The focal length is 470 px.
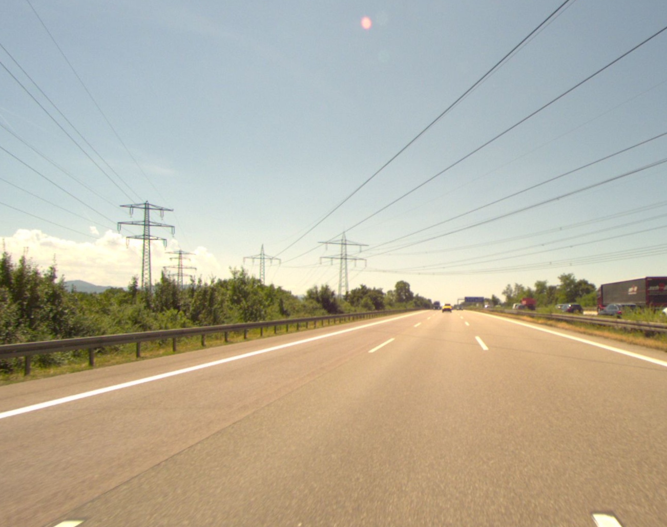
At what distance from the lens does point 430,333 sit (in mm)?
24549

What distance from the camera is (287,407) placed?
7841 millimetres

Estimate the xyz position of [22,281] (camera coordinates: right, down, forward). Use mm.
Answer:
(-9970, 781, 18827)

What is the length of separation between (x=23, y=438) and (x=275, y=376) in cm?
513

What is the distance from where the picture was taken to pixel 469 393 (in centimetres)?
798

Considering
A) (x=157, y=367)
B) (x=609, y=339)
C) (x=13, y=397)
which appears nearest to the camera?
(x=13, y=397)

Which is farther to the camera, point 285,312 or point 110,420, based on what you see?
point 285,312

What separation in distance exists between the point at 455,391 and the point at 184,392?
5423 millimetres

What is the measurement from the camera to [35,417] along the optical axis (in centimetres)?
887

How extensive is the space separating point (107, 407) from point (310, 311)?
36.0 m

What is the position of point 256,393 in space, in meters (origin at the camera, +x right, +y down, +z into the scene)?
(-1.35, 2.51, 9.38)

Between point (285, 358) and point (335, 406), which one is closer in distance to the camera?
point (335, 406)

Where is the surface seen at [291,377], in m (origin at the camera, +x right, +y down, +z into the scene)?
(-0.83, 2.65, 11.14)

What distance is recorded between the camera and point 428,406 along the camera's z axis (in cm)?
724

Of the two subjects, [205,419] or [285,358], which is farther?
[285,358]

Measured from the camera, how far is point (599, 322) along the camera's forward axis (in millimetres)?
20815

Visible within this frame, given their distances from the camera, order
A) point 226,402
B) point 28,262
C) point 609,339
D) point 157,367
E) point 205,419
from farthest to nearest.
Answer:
1. point 28,262
2. point 609,339
3. point 157,367
4. point 226,402
5. point 205,419

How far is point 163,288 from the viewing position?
92.8 feet

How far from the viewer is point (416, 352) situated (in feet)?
50.2

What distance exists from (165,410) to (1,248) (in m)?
14.1

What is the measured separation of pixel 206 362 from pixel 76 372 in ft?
10.2

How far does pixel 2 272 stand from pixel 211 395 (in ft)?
44.0

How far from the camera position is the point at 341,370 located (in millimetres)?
11976
